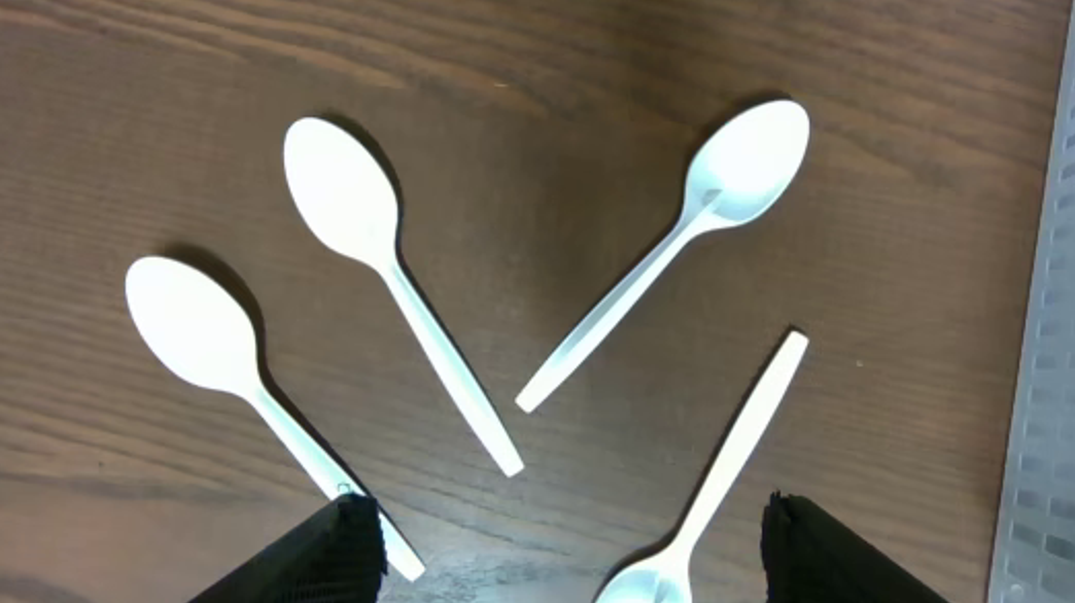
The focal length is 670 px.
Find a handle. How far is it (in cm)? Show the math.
Position in the image: (447, 363)
Endpoints: (389, 269), (516, 471)
Size in the image = sqrt((516 - 389)^2 + (471 - 269)^2) = 239 px
True size: about 9.9 cm
Distance from the camera = focal length * true size / size in the image = 670 * 9.9 / 239 = 27.8 cm
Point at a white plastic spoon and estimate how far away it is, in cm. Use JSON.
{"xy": [342, 192], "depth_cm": 27.4}
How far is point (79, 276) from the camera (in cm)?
28.1
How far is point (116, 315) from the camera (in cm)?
27.9
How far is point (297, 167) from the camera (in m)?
0.273
